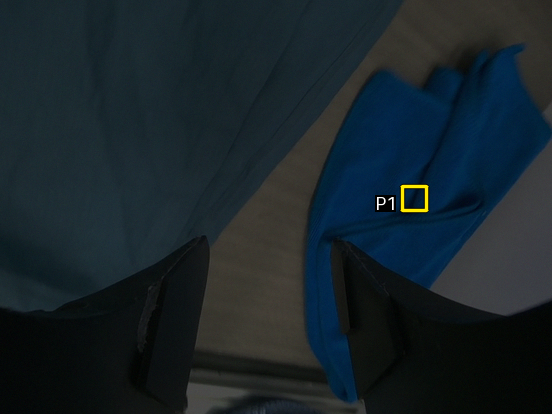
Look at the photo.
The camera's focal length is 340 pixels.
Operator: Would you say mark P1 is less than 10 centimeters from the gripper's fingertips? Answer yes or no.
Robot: No
